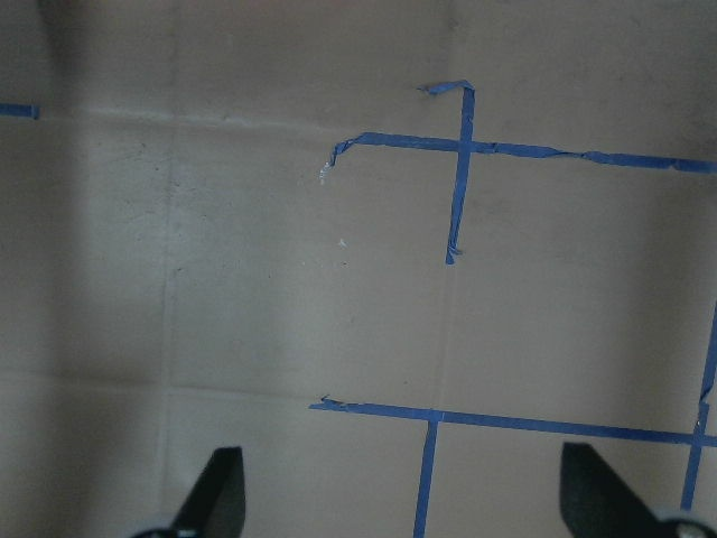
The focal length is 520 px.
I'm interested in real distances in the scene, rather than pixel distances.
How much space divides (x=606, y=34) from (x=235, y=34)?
311 millimetres

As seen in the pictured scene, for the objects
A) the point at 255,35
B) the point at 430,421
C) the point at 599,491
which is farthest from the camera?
the point at 430,421

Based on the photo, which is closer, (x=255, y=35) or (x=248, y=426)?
(x=255, y=35)

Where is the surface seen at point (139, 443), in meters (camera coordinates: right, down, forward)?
(-0.206, 0.163, 0.486)

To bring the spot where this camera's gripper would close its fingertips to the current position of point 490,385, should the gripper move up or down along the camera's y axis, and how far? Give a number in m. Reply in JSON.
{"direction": "down", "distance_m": 0.047}

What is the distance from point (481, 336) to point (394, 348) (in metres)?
0.08

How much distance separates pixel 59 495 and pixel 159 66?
0.41m

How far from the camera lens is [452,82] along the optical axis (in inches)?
17.36

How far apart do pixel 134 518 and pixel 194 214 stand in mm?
295

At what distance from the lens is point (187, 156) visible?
1.492ft

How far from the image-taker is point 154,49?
0.45m

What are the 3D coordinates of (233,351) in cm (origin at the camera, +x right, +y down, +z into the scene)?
(-11.5, 7.5, 47.3)

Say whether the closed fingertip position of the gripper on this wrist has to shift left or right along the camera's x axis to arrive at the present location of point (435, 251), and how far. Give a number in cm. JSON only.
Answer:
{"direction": "right", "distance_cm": 5.4}

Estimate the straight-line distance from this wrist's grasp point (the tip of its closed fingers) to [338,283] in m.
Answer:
0.31

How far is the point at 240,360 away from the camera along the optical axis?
47.4 centimetres

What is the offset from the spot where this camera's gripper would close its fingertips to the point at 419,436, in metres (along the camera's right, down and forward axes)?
(0.042, 0.096, 0.317)

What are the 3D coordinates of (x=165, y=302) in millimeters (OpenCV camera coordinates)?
(-176, 30, 470)

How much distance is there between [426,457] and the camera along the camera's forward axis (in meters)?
0.48

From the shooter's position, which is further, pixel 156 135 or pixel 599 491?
pixel 156 135

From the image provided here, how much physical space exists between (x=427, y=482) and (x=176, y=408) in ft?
0.79

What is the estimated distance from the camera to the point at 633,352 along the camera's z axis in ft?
1.52

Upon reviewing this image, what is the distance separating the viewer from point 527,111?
44.3cm

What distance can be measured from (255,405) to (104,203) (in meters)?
0.23

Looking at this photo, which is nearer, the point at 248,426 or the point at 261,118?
the point at 261,118

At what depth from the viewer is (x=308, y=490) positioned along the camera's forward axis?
48.6 centimetres

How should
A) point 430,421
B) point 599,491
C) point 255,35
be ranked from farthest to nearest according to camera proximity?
point 430,421 → point 255,35 → point 599,491

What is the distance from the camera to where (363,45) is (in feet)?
1.44
